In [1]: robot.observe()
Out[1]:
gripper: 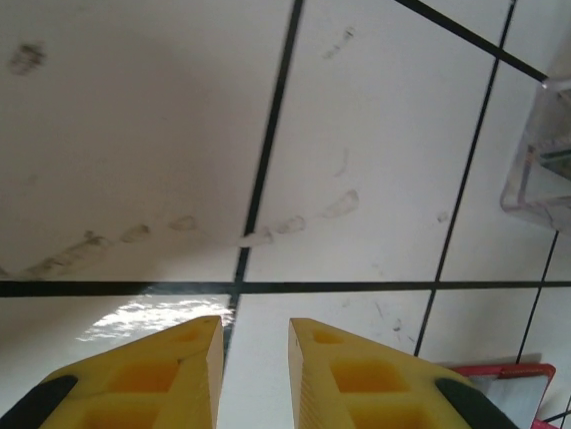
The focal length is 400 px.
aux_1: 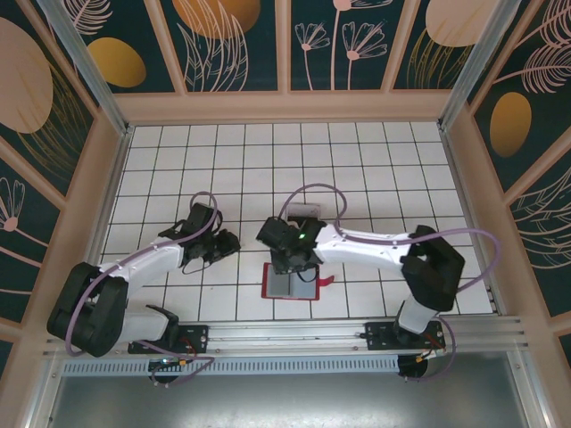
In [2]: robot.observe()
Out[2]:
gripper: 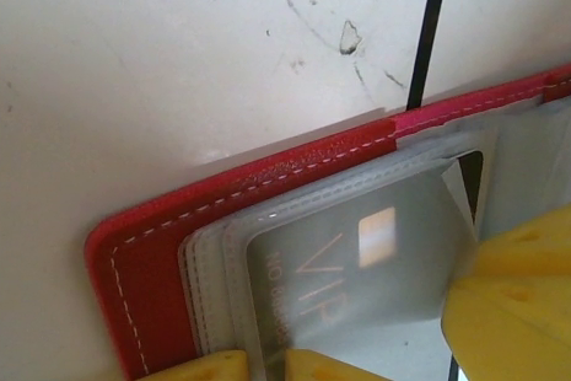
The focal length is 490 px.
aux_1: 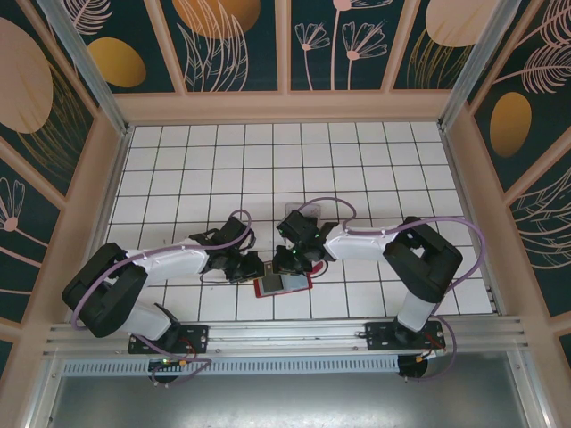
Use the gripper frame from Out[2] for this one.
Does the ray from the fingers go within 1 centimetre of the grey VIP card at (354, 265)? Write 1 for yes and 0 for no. 0
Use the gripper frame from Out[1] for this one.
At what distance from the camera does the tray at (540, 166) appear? 18.1 centimetres
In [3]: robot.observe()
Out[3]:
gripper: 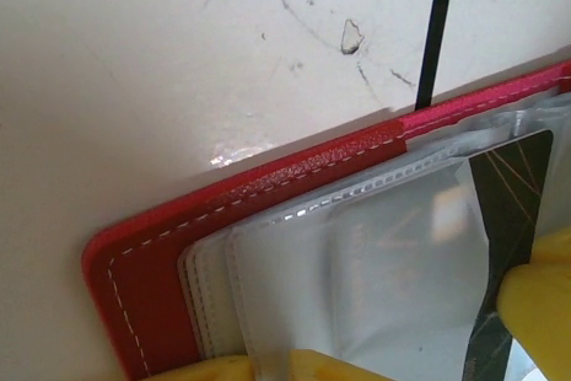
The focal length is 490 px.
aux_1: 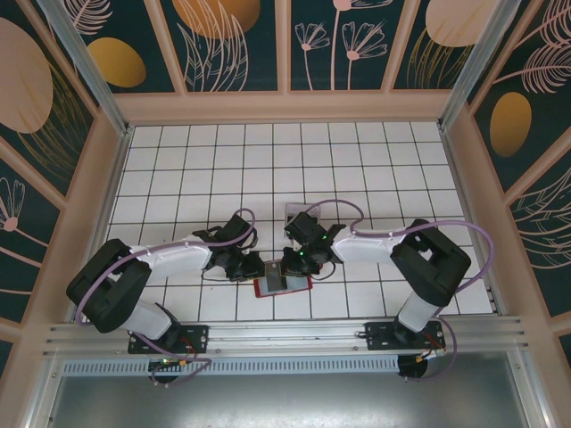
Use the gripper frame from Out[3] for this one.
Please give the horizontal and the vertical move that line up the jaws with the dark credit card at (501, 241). 5.5 centimetres to the right; 1.4 centimetres up
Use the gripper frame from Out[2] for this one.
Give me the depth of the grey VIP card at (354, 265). 9.3 centimetres
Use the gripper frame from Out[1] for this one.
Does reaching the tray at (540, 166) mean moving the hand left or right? right
